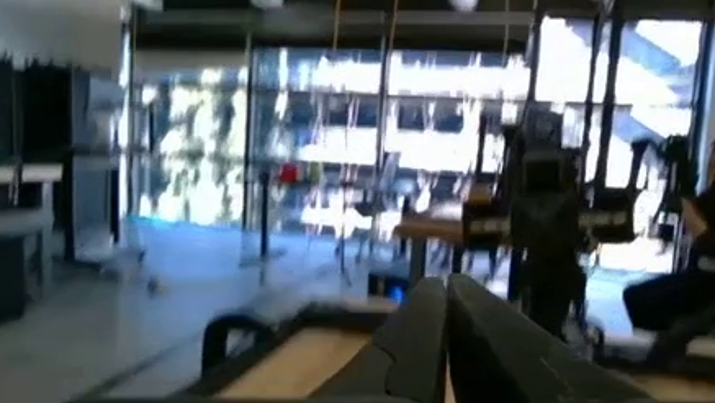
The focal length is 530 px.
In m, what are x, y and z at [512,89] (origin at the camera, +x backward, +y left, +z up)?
(-4.799, -1.440, 1.035)

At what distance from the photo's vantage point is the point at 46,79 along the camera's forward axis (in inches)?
163.37

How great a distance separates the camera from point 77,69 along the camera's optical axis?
4.297m

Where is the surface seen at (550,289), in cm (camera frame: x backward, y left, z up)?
(-70.8, -26.6, -12.0)

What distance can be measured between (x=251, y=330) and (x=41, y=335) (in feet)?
9.509

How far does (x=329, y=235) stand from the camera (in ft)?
16.538

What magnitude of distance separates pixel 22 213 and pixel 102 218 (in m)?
0.862

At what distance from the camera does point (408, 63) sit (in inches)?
197.53

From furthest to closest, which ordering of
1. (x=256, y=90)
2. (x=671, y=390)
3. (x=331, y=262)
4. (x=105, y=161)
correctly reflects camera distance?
1. (x=256, y=90)
2. (x=331, y=262)
3. (x=105, y=161)
4. (x=671, y=390)

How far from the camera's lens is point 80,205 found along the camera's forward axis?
169.92 inches

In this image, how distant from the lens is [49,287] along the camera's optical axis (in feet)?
12.882

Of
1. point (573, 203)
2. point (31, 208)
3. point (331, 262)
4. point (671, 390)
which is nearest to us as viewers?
point (573, 203)

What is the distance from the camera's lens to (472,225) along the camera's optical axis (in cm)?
61.4

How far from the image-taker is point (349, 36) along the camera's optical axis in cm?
515.9

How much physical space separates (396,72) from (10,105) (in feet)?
10.124

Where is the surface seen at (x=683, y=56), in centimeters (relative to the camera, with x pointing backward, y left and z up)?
(-453.7, -294.0, 131.1)

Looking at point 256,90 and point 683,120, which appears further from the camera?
point 256,90

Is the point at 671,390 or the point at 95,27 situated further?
the point at 95,27

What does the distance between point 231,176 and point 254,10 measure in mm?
1660

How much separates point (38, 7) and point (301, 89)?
2.234 m

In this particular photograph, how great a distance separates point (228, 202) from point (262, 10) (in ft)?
6.317

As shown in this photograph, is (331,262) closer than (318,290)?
No

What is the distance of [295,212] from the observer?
16.844 ft
